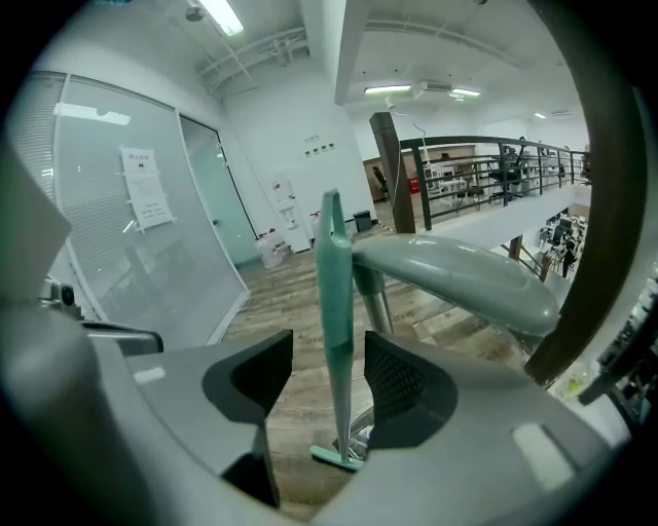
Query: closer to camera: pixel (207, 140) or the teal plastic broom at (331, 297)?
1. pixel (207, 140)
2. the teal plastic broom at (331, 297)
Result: 2
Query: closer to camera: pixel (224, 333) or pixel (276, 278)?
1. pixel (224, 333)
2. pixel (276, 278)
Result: 1
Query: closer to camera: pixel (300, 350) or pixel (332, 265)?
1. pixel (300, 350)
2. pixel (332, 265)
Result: 2
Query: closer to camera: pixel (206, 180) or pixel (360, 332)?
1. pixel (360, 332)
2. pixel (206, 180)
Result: 1
